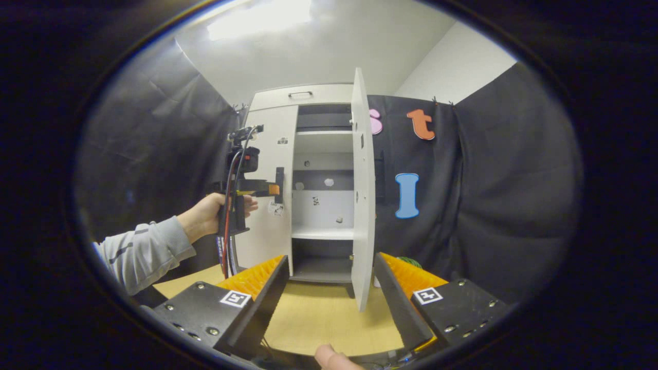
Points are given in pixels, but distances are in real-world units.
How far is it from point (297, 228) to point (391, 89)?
3107 mm

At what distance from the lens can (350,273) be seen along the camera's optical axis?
26.90 inches

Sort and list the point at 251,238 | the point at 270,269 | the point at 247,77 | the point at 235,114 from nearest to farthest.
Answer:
the point at 270,269 → the point at 251,238 → the point at 235,114 → the point at 247,77

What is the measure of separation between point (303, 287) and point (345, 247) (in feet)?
1.18

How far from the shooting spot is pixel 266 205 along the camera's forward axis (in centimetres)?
60.4

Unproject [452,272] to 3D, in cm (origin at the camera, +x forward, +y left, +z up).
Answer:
(81.0, -89.8, -69.6)

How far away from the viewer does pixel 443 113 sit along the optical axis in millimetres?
934

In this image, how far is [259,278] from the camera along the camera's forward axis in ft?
0.34

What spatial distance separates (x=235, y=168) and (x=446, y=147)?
123.8 centimetres

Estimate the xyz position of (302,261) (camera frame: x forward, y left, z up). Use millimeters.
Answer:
(803, 151, -449)

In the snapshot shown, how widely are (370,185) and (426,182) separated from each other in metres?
0.81

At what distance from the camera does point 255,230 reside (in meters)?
0.60

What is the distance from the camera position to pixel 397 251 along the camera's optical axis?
0.95m

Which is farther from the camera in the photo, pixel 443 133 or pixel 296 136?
pixel 443 133

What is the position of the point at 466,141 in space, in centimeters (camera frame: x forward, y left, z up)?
(83.8, -98.7, 39.0)

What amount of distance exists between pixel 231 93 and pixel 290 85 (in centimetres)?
248.2

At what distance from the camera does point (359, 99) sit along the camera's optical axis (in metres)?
0.43

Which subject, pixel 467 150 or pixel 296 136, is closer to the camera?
pixel 296 136

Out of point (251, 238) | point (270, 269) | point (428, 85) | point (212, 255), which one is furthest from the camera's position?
point (428, 85)

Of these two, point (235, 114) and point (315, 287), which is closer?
point (315, 287)

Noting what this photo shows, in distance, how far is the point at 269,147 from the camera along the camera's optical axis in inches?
24.44

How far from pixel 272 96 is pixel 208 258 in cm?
118.0

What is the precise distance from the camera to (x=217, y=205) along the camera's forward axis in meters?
0.29
